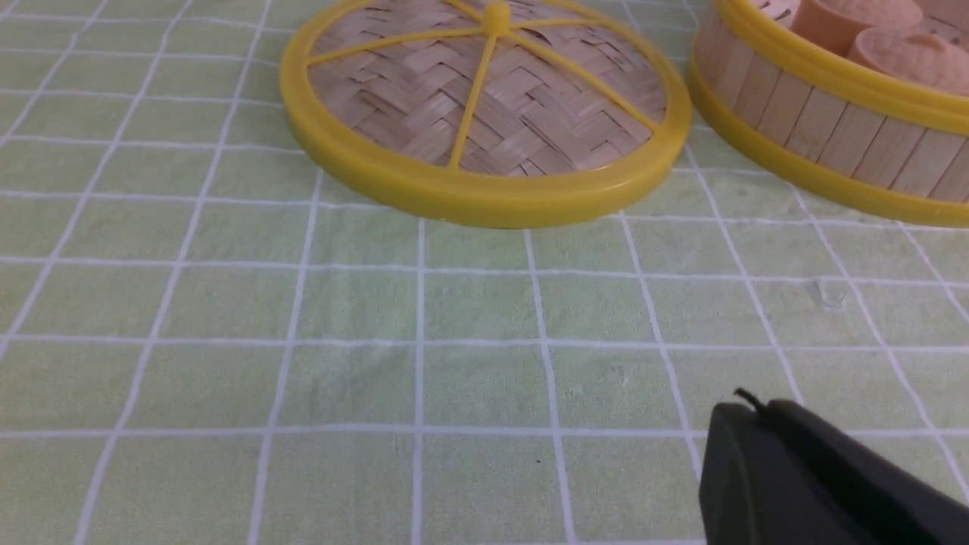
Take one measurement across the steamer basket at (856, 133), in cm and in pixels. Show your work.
Real span: about 6.6 cm
Opposite edges: (799, 185), (865, 69)
Span in the image = sqrt((865 - 799)^2 + (185 - 69)^2) = 133 px
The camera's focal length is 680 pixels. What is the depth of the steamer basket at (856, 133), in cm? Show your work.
Distance from the camera = focal length * real span / span in the image = 680 * 6.6 / 133 = 33.7 cm
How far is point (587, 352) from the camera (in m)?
0.27
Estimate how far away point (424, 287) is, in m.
0.28
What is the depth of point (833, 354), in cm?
28.4
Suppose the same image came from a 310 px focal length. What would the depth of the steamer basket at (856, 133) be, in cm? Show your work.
Distance from the camera = focal length * real span / span in the image = 310 * 6.6 / 133 = 15.4 cm
